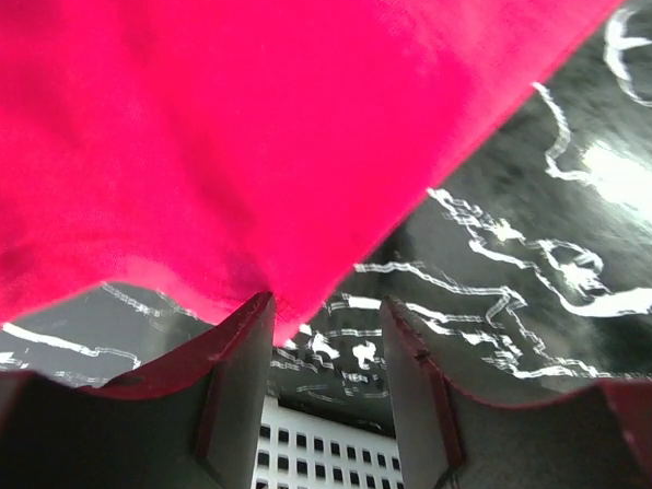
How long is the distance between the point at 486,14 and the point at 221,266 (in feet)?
0.334

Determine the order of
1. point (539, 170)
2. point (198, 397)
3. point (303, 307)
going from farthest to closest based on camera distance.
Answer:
1. point (303, 307)
2. point (539, 170)
3. point (198, 397)

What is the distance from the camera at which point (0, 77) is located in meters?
0.085

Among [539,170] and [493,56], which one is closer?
[493,56]

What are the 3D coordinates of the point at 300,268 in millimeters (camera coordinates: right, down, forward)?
(-8, 8, 140)

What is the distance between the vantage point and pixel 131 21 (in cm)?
8.5

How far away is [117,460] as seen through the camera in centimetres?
4.7

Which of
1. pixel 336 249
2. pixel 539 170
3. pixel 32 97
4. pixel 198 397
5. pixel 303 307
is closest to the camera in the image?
pixel 198 397

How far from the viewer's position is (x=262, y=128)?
0.104m

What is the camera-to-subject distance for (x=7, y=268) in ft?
0.358

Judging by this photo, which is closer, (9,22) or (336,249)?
(9,22)

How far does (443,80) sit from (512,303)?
0.098 meters

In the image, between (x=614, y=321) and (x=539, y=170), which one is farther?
(x=614, y=321)

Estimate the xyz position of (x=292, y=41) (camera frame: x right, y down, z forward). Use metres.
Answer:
(-0.007, -0.042, 0.088)

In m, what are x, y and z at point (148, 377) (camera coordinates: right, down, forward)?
(-0.031, 0.023, 0.074)

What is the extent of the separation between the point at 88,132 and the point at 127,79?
1.7 cm

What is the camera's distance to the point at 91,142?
10.2 centimetres

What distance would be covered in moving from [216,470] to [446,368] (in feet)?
0.153

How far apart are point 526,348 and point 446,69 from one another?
0.136 m

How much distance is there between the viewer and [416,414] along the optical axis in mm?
87

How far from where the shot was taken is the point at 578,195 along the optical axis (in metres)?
0.117

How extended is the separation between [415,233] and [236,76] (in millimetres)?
69

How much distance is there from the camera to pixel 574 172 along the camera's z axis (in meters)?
0.111
